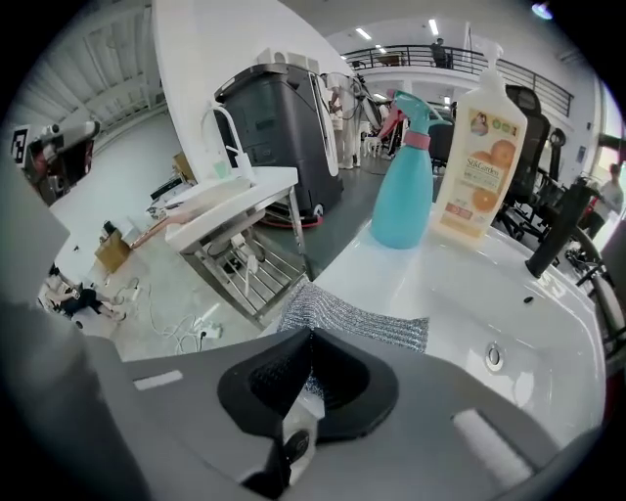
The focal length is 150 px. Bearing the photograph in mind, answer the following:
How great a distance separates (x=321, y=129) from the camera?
823mm

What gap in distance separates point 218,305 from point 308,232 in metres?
0.955

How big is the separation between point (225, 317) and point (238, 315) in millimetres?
116

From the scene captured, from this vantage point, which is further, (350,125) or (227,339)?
(350,125)

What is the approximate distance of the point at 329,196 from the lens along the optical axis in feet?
3.787

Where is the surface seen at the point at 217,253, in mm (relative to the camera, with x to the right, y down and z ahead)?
(-791, -1, 1106)

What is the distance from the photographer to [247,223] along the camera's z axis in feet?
1.805

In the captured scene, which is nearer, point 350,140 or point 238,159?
point 238,159

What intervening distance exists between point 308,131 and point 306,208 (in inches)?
19.67

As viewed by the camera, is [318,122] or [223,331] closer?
[318,122]

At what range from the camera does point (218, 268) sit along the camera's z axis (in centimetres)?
108.1

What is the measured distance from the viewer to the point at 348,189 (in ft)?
5.029

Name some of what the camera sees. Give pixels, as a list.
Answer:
- white sink [460,285]
- scrubber [357,320]
- teal spray bottle [403,180]
- black tap [559,226]
- pale soap bottle [478,136]

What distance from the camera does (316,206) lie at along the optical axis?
1035mm

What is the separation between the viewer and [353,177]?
1.815m

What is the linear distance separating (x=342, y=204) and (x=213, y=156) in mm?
1096

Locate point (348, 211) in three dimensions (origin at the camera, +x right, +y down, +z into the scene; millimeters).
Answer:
(300, -354, 1194)

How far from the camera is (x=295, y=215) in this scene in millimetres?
638
